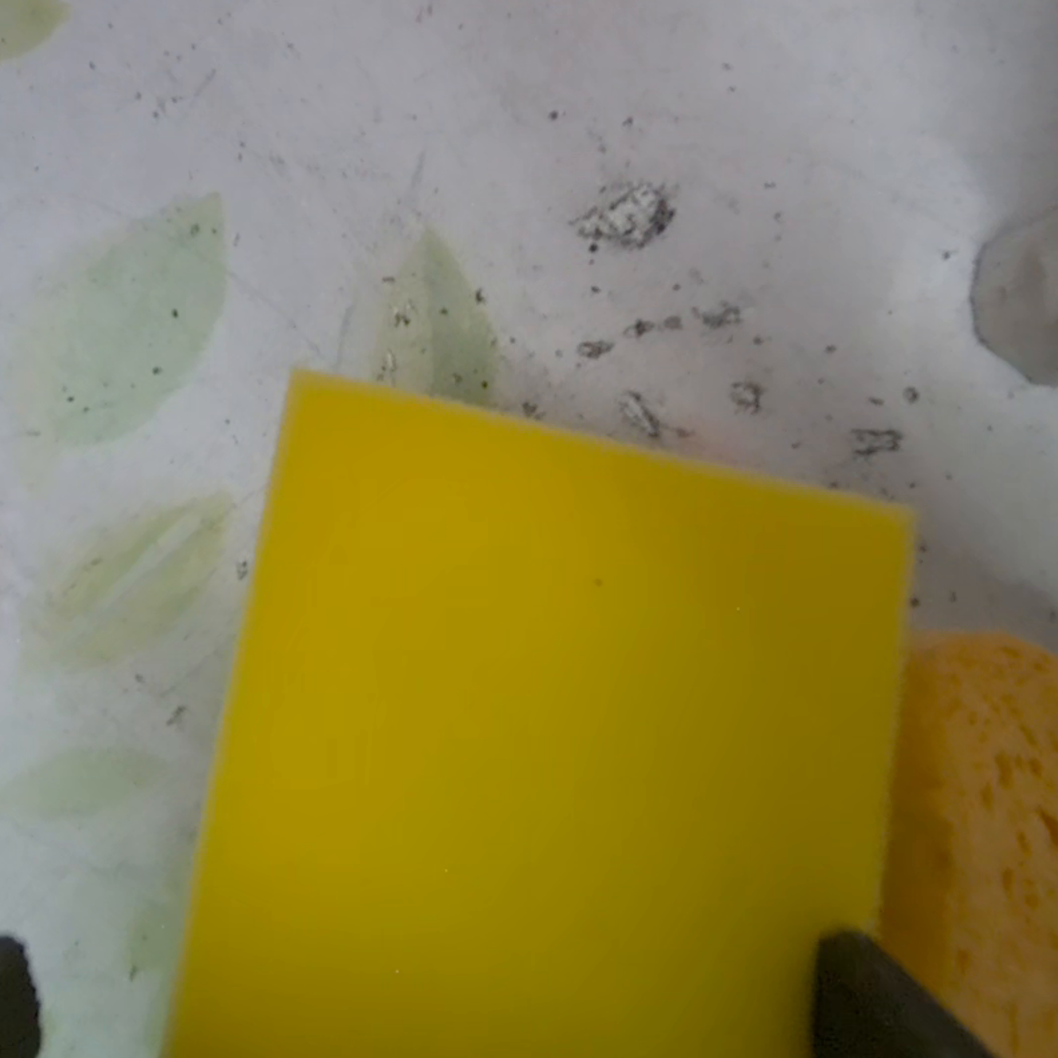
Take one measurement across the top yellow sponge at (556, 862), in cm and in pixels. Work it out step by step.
True size ≈ 6.8 cm
Opposite edges: (209, 799), (868, 919)
Apparent size = √((868 − 209)² + (919 − 799)²) = 670 px
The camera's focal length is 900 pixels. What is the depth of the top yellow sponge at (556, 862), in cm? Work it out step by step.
Distance = focal length × true size ÷ apparent size = 900 × 6.8 ÷ 670 = 9.1 cm
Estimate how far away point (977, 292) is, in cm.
16.4
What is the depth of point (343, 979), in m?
0.09
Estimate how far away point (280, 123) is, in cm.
15.9
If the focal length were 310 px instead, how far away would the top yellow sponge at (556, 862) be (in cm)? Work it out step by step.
Distance = focal length × true size ÷ apparent size = 310 × 6.8 ÷ 670 = 3.1 cm
